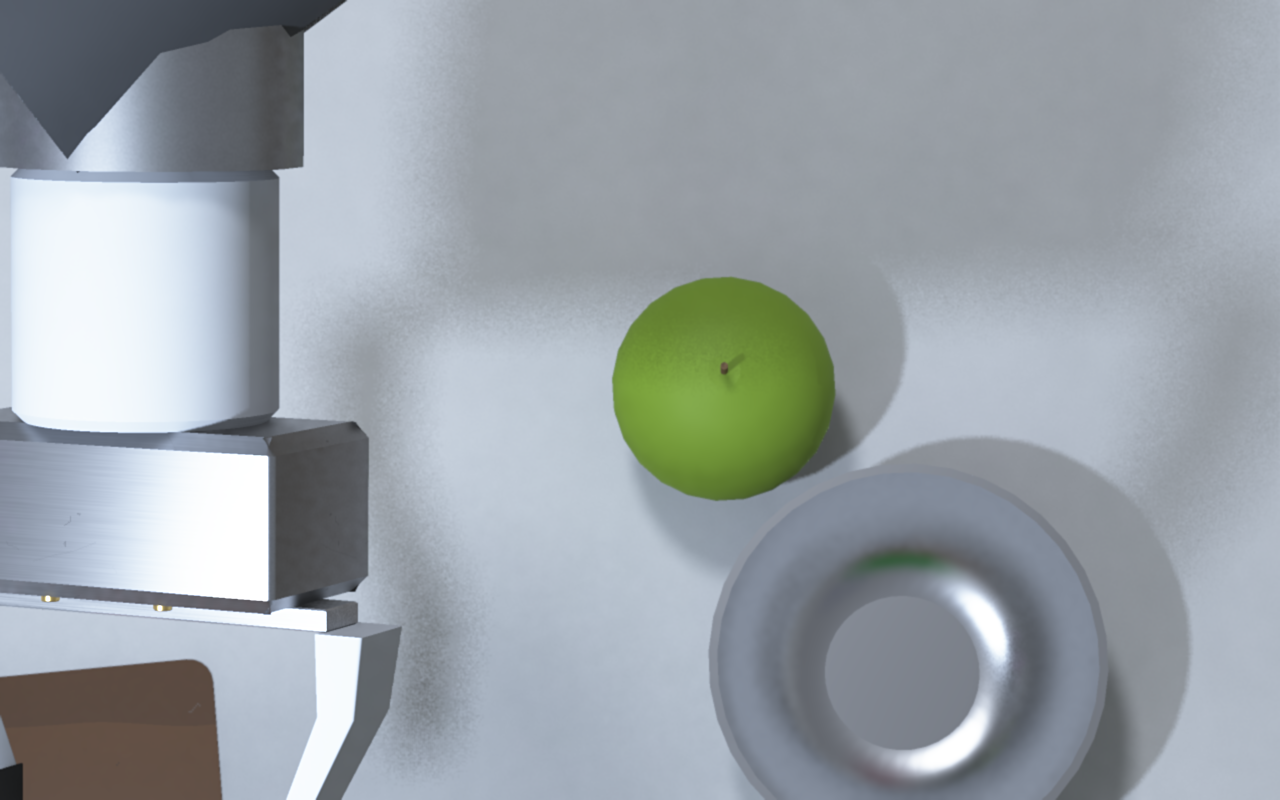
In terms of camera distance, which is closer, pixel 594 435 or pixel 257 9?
pixel 257 9

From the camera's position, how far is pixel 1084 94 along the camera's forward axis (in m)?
1.412

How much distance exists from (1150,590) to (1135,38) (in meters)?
0.199

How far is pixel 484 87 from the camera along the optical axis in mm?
1416

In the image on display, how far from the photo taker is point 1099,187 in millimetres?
1406

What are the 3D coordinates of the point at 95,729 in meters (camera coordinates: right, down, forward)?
(-0.190, 0.115, 1.380)

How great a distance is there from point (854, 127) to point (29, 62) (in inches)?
19.41

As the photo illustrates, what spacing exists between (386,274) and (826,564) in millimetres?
188

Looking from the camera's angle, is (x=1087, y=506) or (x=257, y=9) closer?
(x=257, y=9)

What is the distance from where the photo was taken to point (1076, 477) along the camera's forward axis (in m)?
1.389

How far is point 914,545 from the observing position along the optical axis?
1.375m

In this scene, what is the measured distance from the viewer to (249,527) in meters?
0.998

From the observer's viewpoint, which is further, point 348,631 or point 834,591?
point 834,591

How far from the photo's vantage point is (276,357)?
103.4 centimetres

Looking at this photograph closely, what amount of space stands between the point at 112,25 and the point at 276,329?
3.88 inches

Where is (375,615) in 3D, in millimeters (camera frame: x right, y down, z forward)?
(-93, 76, 1386)

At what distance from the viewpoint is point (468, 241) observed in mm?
1407
